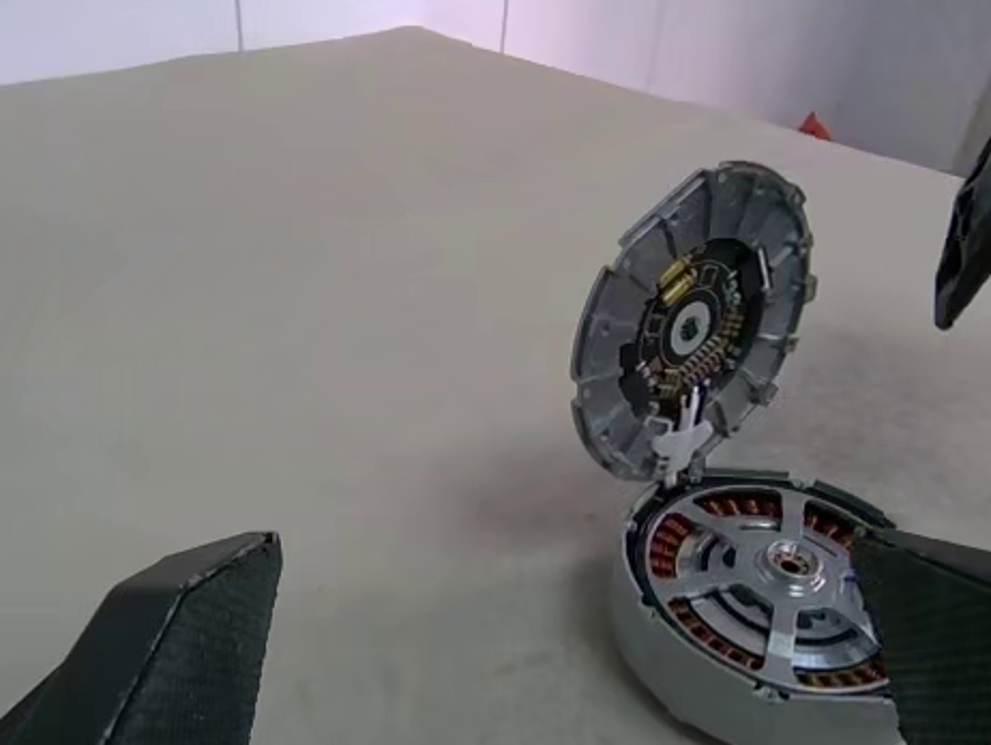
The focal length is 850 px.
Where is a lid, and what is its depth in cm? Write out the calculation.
Location: (689, 323)
Opposite edges: (626, 480), (755, 164)
Size in pixels = √((755 - 626)² + (480 - 164)²) = 341 px
True size ≈ 9.2 cm
Depth = focal length × true size / size in pixels = 850 × 9.2 / 341 = 22.9 cm
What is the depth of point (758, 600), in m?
0.231
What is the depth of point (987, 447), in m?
0.349
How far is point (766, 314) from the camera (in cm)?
24.5
